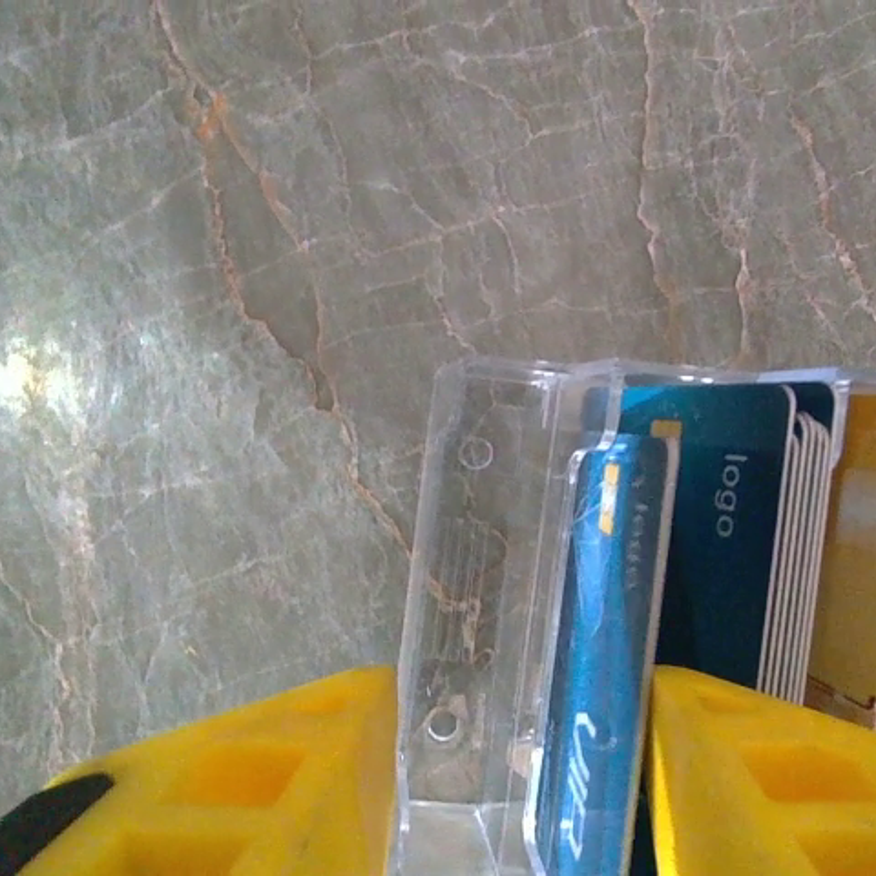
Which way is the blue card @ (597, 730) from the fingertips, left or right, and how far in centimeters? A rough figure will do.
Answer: right: 1
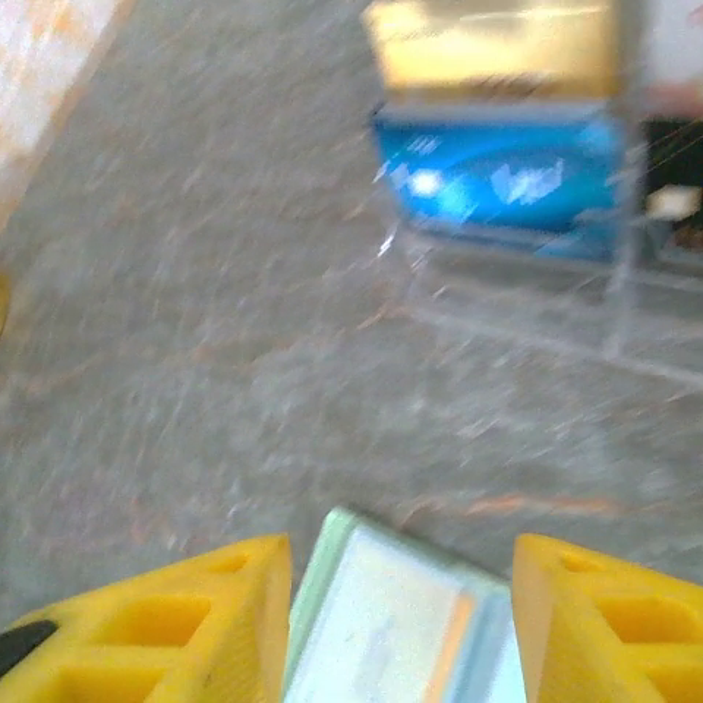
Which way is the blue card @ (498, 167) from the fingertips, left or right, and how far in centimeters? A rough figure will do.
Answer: right: 3
